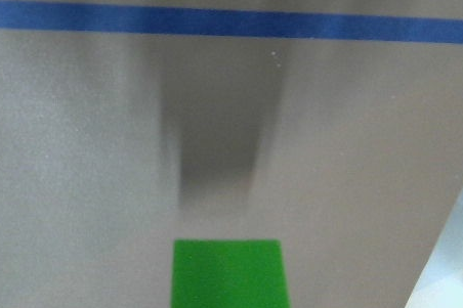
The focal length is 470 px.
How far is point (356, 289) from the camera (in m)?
0.256
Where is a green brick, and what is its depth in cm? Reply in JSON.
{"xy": [225, 283], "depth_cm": 12.8}
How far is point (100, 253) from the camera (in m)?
0.215
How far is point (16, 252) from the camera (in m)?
0.207
